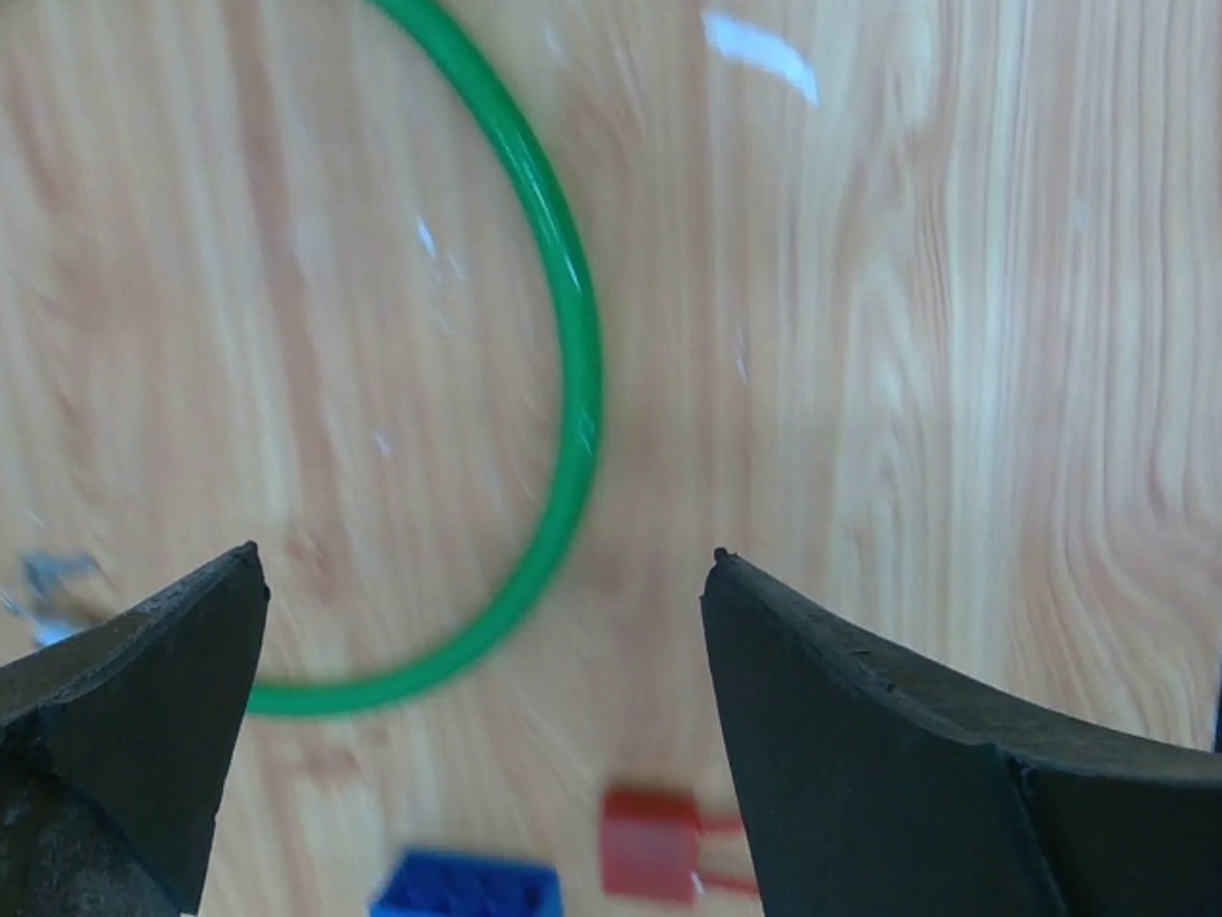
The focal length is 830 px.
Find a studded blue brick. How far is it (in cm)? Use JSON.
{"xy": [445, 883], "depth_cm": 30.8}
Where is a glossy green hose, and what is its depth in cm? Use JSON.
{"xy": [289, 698], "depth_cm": 32.2}
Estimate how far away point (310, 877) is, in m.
0.353
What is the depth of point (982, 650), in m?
0.232
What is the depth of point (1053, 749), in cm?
6.6
